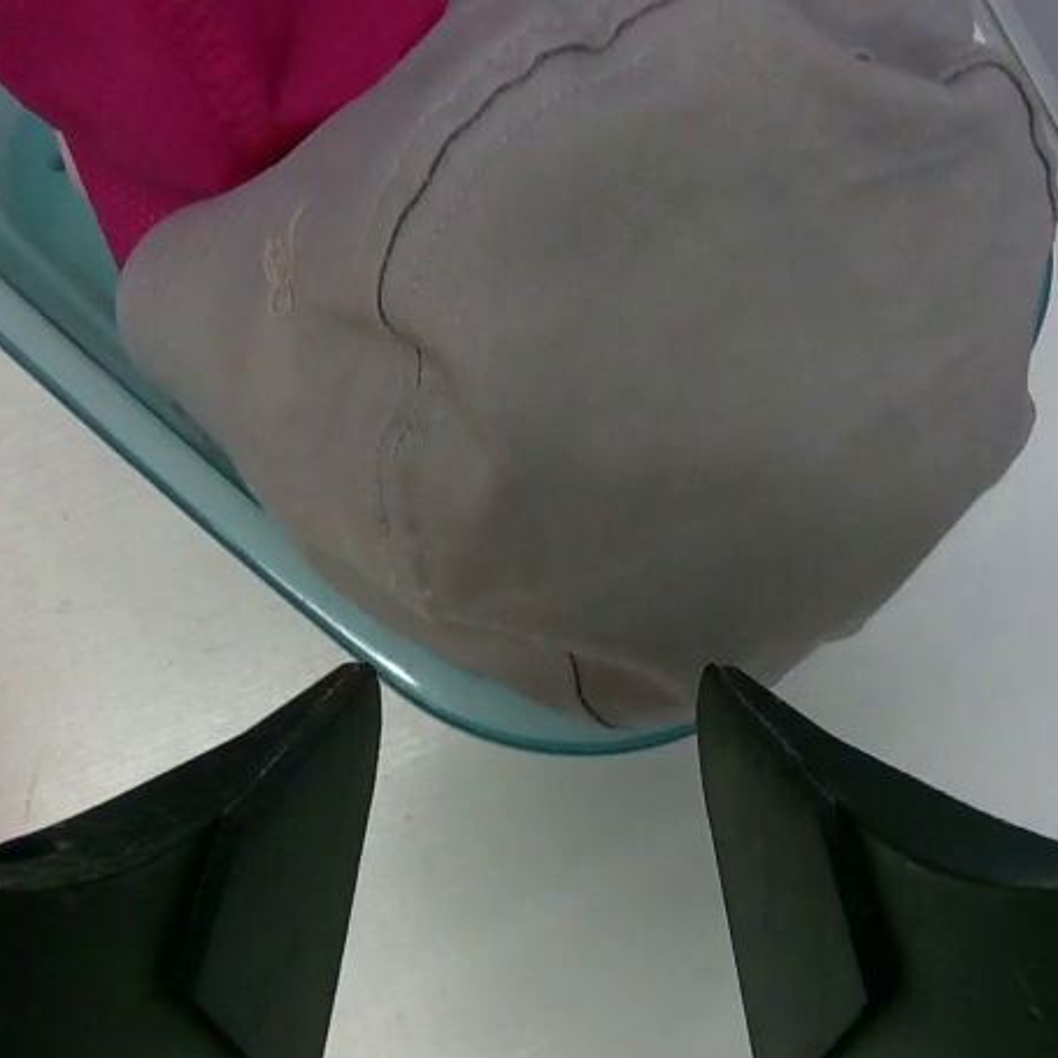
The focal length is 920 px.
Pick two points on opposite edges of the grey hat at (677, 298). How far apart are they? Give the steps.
True size ≈ 16.1 cm
Opposite edges: (320, 571), (997, 54)
Size in the image = √((997 − 320)² + (571 − 54)²) = 852 px
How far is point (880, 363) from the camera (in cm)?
15.0
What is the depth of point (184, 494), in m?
0.228
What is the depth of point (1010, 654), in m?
0.329
